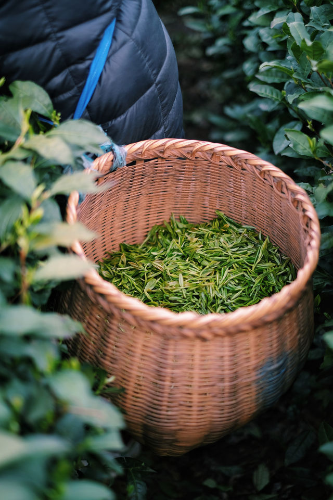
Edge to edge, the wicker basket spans 0.266 metres.
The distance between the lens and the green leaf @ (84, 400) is 0.522 metres.
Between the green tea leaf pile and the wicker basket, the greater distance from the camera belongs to the green tea leaf pile.
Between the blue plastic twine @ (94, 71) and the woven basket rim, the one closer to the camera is the woven basket rim.
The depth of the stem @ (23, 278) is 0.576 metres.
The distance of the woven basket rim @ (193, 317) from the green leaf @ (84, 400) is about 0.156 metres.
